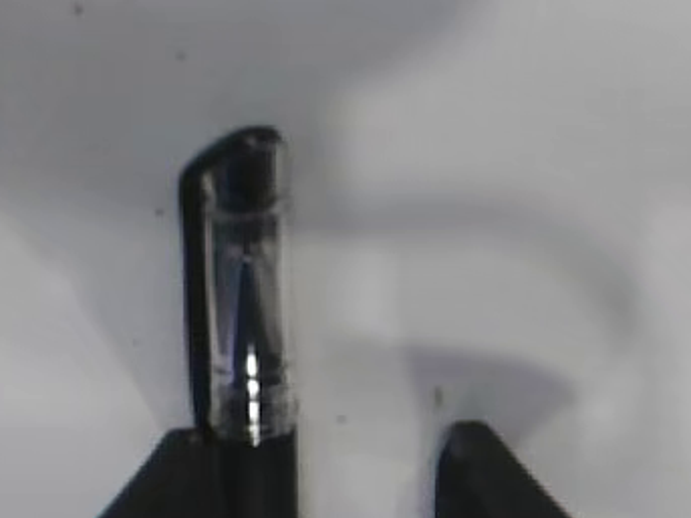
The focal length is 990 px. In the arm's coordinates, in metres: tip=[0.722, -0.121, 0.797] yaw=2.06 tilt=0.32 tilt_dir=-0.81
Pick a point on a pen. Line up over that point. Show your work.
Pen: pixel (244, 410)
Spot straight below the gripper: (320, 454)
Offset right in the picture ≈ -0.006 m
Offset up in the picture ≈ 0.011 m
Picture right, in the arm's axes = (cos(yaw), sin(yaw)) = (cos(2.06), sin(2.06)) = (-0.470, 0.883)
Picture up, in the arm's axes = (-sin(yaw), cos(yaw)) = (-0.883, -0.470)
Move = offset right · picture right + offset up · picture up = -0.006 · (-0.470, 0.883) + 0.011 · (-0.883, -0.470) = (-0.007, -0.010) m
Target = tip + move = (0.722, -0.121) + (-0.007, -0.010) = (0.715, -0.131) m
Distance to move = √((-0.007)² + (-0.010)²) = 0.012 m
Lined up to begin with (within 0.02 m)? 0.012 < 0.02, so yes
